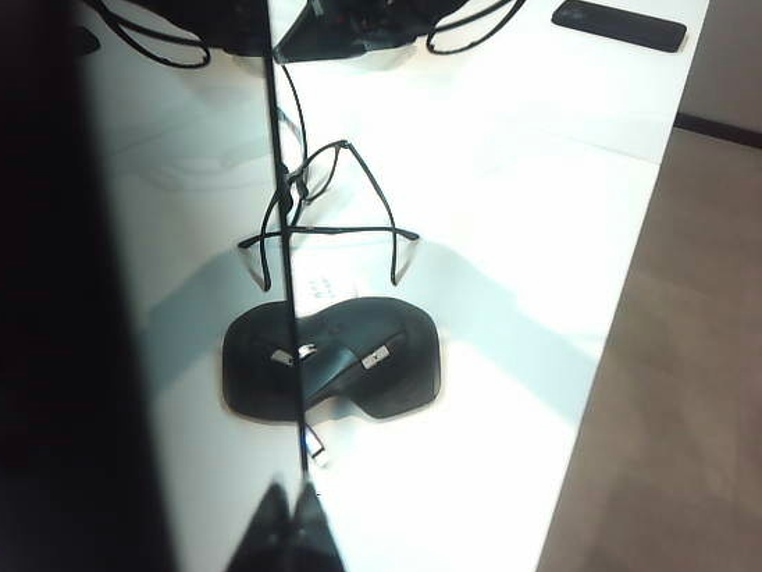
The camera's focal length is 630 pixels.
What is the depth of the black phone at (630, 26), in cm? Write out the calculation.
Actual size ~ 16.2 cm
Endpoints: (558, 8), (681, 39)
Size in pixels = sqrt((681 - 558)**2 + (39 - 8)**2) = 127 px
Distance from the camera = focal length * actual size / size in pixels = 630 * 16.2 / 127 = 80.4 cm
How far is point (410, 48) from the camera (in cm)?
78.5
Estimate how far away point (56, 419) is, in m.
0.374
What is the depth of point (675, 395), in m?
1.293
